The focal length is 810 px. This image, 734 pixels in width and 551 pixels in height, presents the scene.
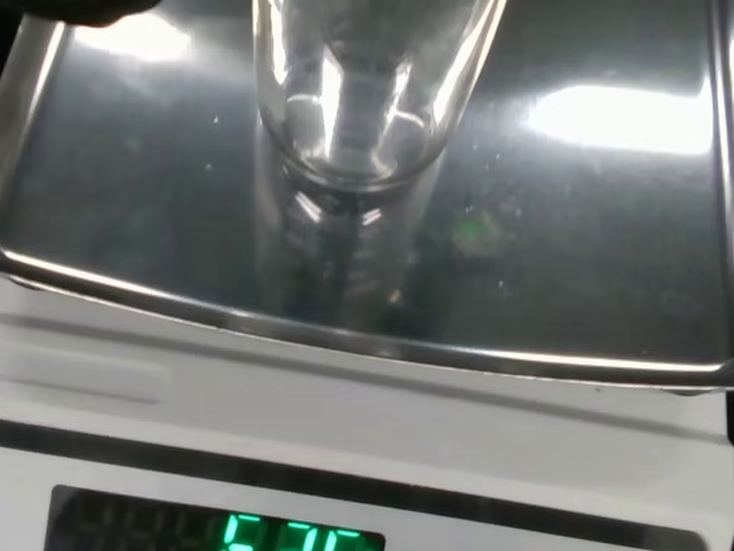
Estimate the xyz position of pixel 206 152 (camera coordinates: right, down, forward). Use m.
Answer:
(-0.038, -0.029, 0.194)

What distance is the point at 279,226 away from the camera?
18.9 centimetres

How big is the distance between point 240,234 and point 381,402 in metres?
0.052

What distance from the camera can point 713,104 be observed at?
0.216 m

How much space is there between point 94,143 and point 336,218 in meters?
0.059

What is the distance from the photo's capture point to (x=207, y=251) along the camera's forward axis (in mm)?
184

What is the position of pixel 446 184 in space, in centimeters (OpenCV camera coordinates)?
(1.9, -2.2, 19.8)

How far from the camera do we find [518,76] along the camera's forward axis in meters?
0.213

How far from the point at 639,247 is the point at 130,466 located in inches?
5.11

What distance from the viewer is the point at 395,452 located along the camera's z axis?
190 mm

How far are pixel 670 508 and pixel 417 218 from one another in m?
0.091

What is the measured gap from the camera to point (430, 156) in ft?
0.656

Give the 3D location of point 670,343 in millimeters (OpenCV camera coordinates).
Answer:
(69, 16, 187)

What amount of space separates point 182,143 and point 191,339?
0.154 feet

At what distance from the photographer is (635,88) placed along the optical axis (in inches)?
8.47

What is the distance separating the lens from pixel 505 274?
0.190 metres

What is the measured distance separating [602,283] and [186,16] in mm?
123

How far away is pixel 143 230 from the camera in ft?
0.604
